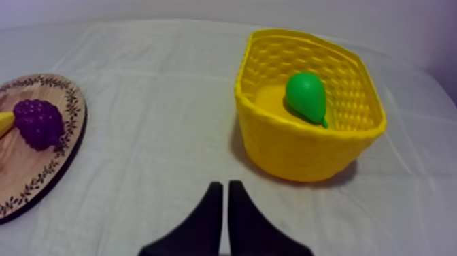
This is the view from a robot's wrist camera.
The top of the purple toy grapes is 5.1 cm above the table.
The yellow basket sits 26.3 cm from the camera.
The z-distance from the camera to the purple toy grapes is 26.5 cm.
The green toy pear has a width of 5.6 cm.
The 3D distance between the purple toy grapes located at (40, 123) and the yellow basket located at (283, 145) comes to 29.3 cm.
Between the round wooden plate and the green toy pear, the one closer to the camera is the round wooden plate.
